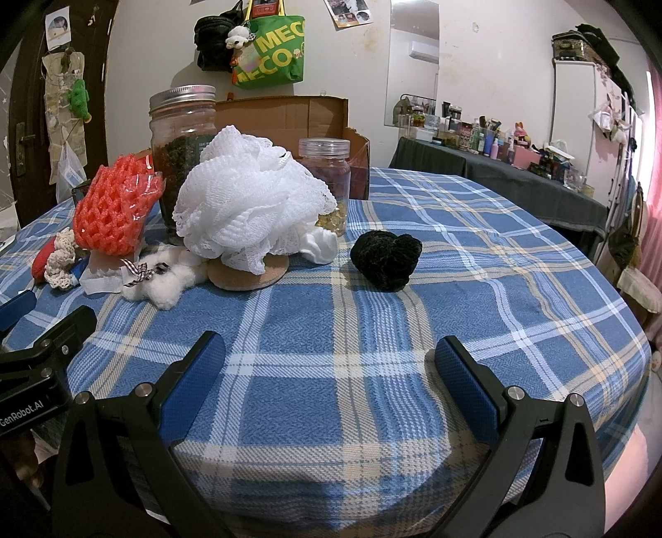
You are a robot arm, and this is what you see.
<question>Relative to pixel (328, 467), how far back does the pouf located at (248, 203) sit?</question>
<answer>58 millimetres.</answer>
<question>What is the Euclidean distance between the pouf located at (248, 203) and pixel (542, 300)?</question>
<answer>209 millimetres.</answer>
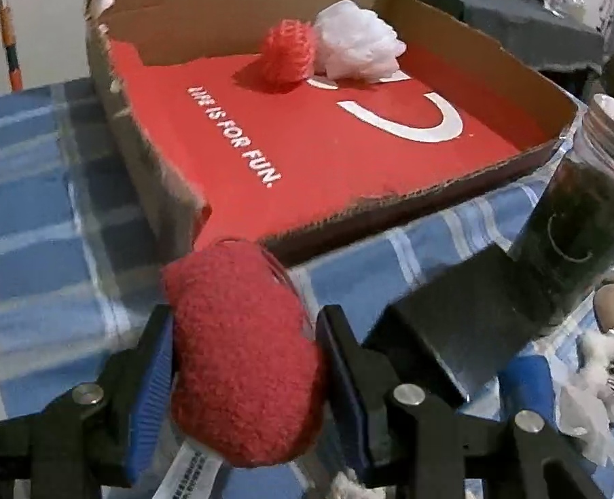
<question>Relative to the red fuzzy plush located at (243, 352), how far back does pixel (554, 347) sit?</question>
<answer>115 millimetres.</answer>
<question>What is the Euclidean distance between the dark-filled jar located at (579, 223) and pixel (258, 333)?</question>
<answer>162 millimetres.</answer>
